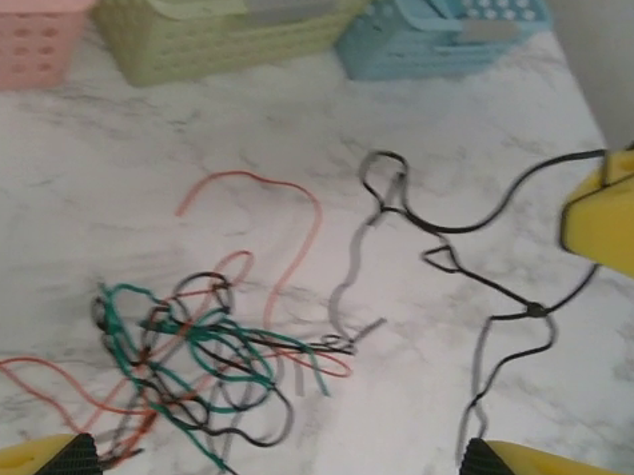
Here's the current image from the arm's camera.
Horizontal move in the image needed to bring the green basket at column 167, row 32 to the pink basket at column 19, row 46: left.
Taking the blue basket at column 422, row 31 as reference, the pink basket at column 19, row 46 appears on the left side in the photo.
